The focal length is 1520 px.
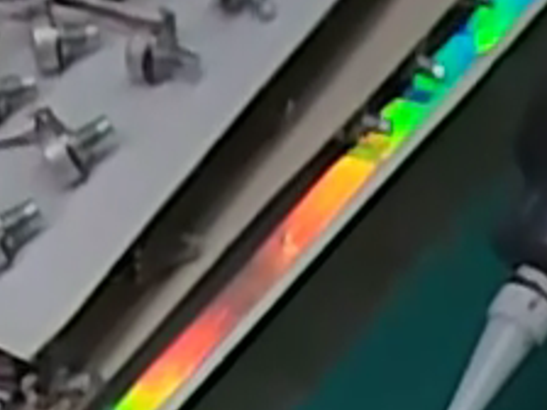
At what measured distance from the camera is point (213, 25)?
448 mm

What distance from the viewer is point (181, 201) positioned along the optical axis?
1.436ft

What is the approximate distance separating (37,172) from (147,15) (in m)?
0.067

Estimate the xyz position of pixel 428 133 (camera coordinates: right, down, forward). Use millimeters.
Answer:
(52, -24, 510)

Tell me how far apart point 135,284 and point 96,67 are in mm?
64

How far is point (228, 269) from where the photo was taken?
18.20 inches

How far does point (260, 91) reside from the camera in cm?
44.4

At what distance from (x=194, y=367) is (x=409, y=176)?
0.332 feet

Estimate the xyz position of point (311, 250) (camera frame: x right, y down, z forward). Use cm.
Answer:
(1.2, 1.4, 47.3)

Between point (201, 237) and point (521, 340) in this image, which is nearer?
point (521, 340)

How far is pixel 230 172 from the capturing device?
453 mm

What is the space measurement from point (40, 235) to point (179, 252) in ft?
0.170

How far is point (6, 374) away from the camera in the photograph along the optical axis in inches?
15.67

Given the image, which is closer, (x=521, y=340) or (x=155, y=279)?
(x=521, y=340)

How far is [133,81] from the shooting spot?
0.434 m

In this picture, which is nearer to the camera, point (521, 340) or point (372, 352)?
point (521, 340)

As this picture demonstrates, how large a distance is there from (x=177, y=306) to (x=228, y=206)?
0.033 meters

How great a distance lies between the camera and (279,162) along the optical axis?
0.467m

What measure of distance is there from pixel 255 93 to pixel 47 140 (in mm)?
64

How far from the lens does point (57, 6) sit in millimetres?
447

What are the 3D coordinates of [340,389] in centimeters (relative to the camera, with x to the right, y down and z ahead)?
(2.0, 5.4, 44.5)
